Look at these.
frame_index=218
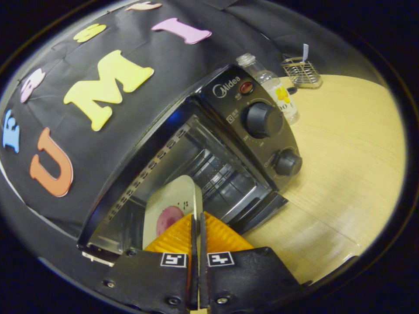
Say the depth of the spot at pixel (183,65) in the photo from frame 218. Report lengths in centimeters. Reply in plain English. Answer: The camera sees the spot at pixel (183,65) in the photo from frame 218 at a depth of 45.0cm.
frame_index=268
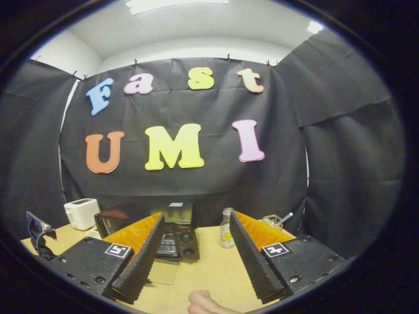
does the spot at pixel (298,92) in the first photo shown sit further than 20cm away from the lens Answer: yes
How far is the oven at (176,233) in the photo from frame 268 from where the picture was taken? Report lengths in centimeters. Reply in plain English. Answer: The scene depth at the oven at (176,233) in the photo from frame 268 is 34.1cm.
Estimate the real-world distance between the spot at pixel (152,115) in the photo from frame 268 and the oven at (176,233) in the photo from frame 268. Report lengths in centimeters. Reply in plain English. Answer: A straight line from the spot at pixel (152,115) in the photo from frame 268 to the oven at (176,233) in the photo from frame 268 would be 79.5cm long.
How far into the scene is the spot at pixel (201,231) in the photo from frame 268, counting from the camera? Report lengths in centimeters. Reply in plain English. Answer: The scene depth at the spot at pixel (201,231) in the photo from frame 268 is 60.7cm.
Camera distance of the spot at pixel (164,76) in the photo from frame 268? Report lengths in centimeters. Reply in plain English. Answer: In camera coordinates, the spot at pixel (164,76) in the photo from frame 268 has a depth of 87.3cm.
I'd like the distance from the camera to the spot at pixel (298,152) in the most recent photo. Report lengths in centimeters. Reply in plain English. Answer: Along the camera's viewing axis, the spot at pixel (298,152) in the most recent photo is 88.8cm out.
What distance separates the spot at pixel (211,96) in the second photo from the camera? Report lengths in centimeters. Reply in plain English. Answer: The spot at pixel (211,96) in the second photo has a depth from the camera of 90.5cm.
